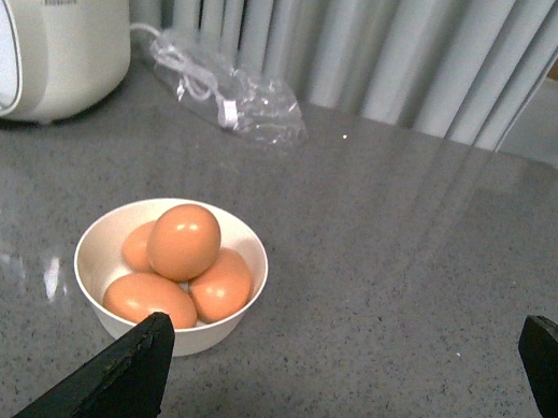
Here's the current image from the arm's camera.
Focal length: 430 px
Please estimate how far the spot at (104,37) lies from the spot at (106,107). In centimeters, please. ~9.3 cm.
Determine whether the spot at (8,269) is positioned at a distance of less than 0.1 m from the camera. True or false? False.
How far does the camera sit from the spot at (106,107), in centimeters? ~51.8 cm.
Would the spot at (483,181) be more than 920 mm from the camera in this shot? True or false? False.
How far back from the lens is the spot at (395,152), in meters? ~0.604 m.
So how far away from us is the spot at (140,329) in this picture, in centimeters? ~9.1 cm.
